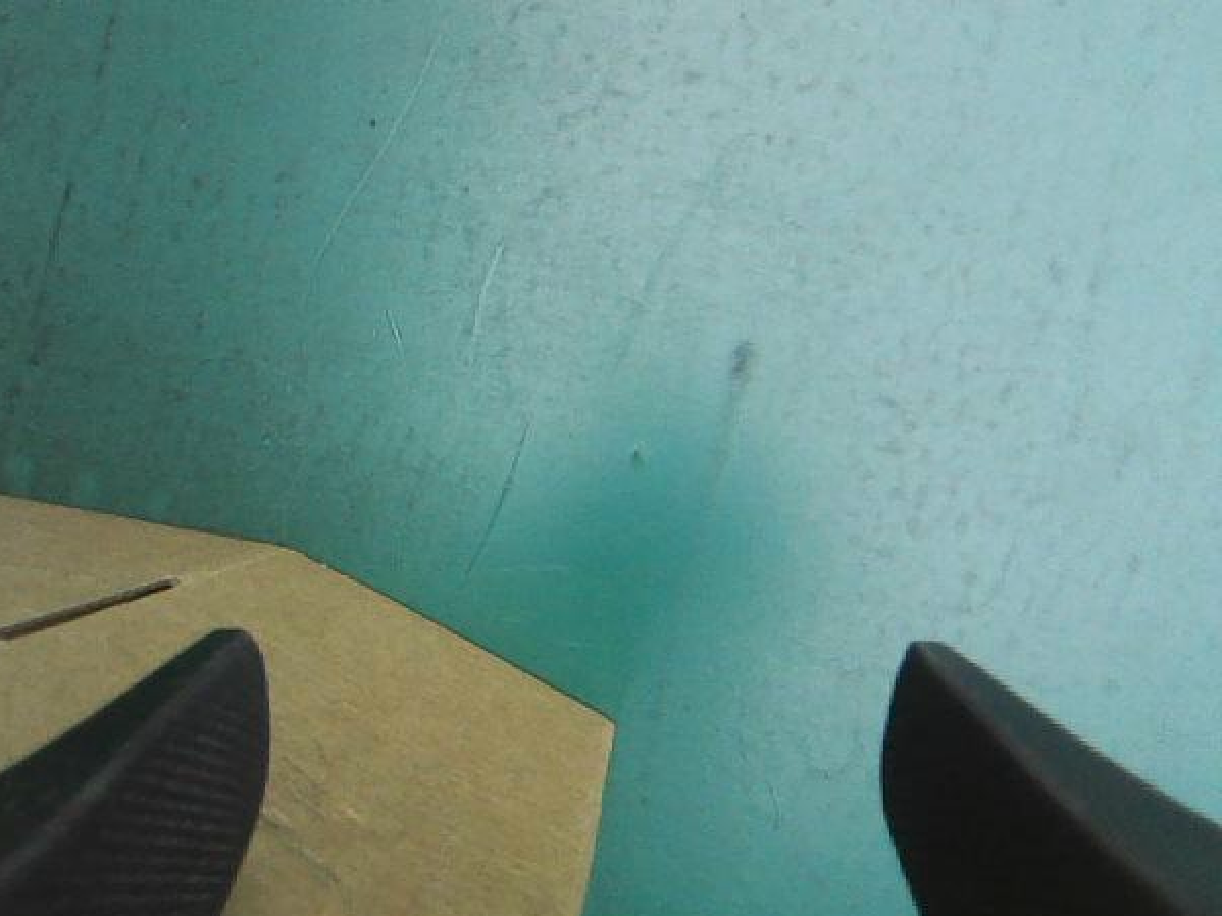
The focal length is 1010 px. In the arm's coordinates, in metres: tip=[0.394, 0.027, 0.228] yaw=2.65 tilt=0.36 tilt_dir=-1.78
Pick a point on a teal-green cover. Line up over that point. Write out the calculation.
Teal-green cover: at (774, 307)
Spot straight below the gripper: (625, 555)
Offset right in the image ≈ 0.038 m
Offset up in the image ≈ 0.067 m
Image right, in the arm's axes = (cos(yaw), sin(yaw)) = (cos(2.65), sin(2.65)) = (-0.882, 0.472)
Image up, in the arm's axes = (-sin(yaw), cos(yaw)) = (-0.472, -0.882)
Move = offset right × image right + offset up × image up = 0.038 × (-0.882, 0.472) + 0.067 × (-0.472, -0.882) = (-0.065, -0.041) m
New position = tip + move = (0.394, 0.027) + (-0.065, -0.041) = (0.329, -0.014) m
Length of the move = √((-0.065)² + (-0.041)²) = 0.077 m
Lined up to begin with (within 0.02 m)? 0.077 ≥ 0.02, so no
